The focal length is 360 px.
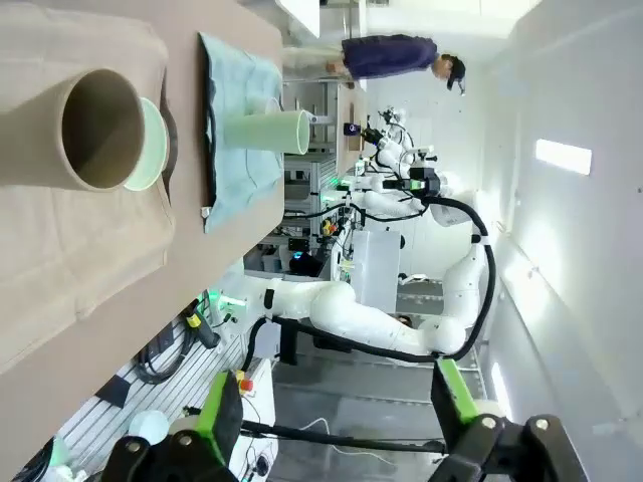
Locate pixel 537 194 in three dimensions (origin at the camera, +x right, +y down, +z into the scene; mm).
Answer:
(2109, -516, 3108)

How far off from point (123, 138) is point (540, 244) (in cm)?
359.1

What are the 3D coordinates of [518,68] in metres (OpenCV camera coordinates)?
(2.205, -1.986, 3.302)

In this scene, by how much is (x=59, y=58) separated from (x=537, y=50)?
393.9cm

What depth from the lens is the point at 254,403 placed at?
3.997 feet

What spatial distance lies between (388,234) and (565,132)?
182.5 cm

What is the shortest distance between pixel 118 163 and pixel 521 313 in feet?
12.570

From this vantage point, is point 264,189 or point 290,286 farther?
point 290,286

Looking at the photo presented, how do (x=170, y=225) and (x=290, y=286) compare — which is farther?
(x=290, y=286)

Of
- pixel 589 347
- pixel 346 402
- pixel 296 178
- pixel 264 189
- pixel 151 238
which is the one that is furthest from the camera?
pixel 346 402

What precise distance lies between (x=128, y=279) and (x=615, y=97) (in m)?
2.848

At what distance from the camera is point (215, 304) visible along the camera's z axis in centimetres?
101.2

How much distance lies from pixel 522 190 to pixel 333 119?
237.9cm

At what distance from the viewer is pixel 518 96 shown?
3.372 m

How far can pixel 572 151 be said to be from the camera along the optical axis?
244.2cm

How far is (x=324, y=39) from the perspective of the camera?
11.636ft

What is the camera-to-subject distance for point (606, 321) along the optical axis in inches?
75.25

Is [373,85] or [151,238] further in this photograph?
[373,85]

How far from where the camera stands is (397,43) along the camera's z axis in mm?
2169

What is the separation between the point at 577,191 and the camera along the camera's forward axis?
239.0 cm

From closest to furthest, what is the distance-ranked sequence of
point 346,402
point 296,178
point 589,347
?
point 589,347
point 296,178
point 346,402

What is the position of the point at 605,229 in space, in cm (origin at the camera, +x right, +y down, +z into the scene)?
(199.6, -12.4, 200.7)

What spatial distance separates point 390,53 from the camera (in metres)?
2.200
